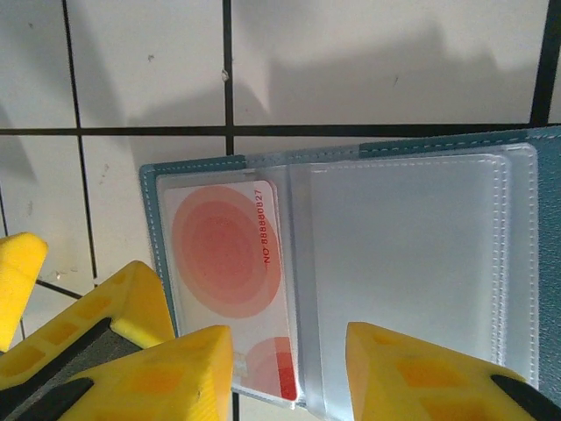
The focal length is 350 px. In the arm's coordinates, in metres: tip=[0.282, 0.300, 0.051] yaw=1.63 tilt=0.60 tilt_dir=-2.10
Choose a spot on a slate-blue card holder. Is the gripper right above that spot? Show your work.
Slate-blue card holder: at (351, 254)
Going straight down, the gripper lands at: (336, 297)
Gap right in the picture ~ 0.005 m
Gap up in the picture ~ 0.016 m
Picture right, in the arm's axes = (cos(yaw), sin(yaw)) = (cos(1.63), sin(1.63)) = (-0.059, 0.998)
Picture up, in the arm's axes = (-sin(yaw), cos(yaw)) = (-0.998, -0.059)
Move = gap right * picture right + gap up * picture up = 0.005 * (-0.059, 0.998) + 0.016 * (-0.998, -0.059) = (-0.016, 0.004) m
Target = tip + move = (0.282, 0.300) + (-0.016, 0.004) = (0.266, 0.304) m
Distance to move = sqrt((-0.016)**2 + 0.004**2) = 0.016 m
Lined up (within 0.02 m)? 0.016 < 0.02, so yes
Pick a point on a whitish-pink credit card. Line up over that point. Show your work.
Whitish-pink credit card: at (228, 254)
Going straight down, the gripper lands at: (336, 297)
Gap right in the picture ~ -0.043 m
Gap up in the picture ~ 0.013 m
Picture right, in the arm's axes = (cos(yaw), sin(yaw)) = (cos(1.63), sin(1.63)) = (-0.059, 0.998)
Picture up, in the arm's axes = (-sin(yaw), cos(yaw)) = (-0.998, -0.059)
Move = gap right * picture right + gap up * picture up = -0.043 * (-0.059, 0.998) + 0.013 * (-0.998, -0.059) = (-0.010, -0.044) m
Target = tip + move = (0.282, 0.300) + (-0.010, -0.044) = (0.272, 0.256) m
Distance to move = sqrt((-0.010)**2 + (-0.044)**2) = 0.045 m
Lined up to begin with (within 0.02 m)? 0.045 >= 0.02, so no
